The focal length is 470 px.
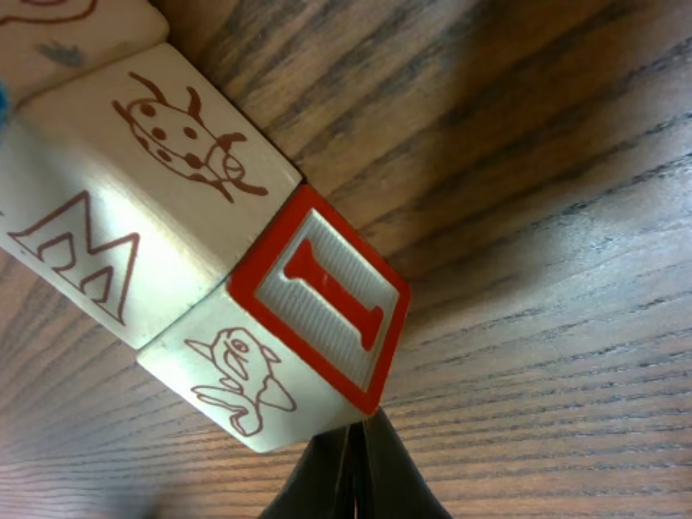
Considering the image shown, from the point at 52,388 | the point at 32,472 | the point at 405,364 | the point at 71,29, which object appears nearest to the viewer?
the point at 71,29

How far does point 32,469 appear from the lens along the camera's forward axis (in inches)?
9.38

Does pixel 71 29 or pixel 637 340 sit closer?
pixel 71 29

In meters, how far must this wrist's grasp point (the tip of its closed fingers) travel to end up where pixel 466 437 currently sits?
0.035

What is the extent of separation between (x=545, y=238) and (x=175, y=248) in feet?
0.187

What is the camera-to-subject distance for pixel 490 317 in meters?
0.089

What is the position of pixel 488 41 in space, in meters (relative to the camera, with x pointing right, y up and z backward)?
(0.019, 0.029, -0.061)

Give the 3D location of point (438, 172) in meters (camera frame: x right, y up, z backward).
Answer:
(0.015, 0.014, -0.074)

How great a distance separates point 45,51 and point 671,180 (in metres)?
0.084

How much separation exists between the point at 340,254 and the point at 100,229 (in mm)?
37

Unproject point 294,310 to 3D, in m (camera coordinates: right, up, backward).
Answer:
(-0.008, -0.008, -0.073)

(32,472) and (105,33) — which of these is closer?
(105,33)

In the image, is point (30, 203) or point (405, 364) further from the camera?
point (405, 364)

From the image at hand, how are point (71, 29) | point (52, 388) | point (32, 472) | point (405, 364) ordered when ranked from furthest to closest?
point (32, 472) → point (52, 388) → point (405, 364) → point (71, 29)

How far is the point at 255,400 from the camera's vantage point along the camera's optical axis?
79 millimetres

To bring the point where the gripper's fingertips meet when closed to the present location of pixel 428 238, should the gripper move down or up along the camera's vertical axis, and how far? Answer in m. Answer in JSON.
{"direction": "up", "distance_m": 0.038}

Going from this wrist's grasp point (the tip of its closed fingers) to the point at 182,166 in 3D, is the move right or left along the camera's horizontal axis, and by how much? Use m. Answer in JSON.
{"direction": "left", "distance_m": 0.024}

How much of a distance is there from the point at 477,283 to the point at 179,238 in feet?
0.170

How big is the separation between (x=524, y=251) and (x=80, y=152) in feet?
0.220

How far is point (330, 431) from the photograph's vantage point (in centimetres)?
7.8

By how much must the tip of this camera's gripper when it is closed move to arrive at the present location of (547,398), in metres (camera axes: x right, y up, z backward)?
(0.041, 0.005, -0.002)

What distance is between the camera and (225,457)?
6.36 inches

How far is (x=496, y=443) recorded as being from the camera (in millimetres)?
112

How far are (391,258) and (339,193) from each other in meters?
0.016

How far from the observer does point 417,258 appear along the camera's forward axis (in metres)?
0.086

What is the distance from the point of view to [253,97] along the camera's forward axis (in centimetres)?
7.6

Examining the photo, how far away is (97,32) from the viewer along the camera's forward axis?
6.2 centimetres
